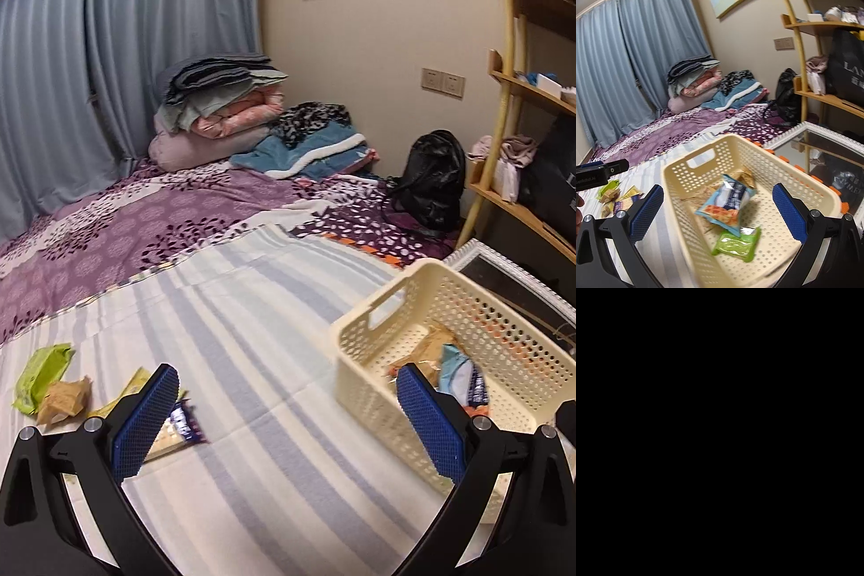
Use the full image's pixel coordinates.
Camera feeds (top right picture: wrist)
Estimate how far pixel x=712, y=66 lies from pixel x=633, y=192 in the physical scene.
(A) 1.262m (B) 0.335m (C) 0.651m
A
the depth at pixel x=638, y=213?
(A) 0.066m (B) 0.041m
A
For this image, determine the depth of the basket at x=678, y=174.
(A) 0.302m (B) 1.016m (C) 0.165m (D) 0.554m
A
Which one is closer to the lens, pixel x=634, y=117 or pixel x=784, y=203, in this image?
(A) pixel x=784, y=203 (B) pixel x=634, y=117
A
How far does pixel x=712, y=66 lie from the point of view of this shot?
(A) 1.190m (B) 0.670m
A
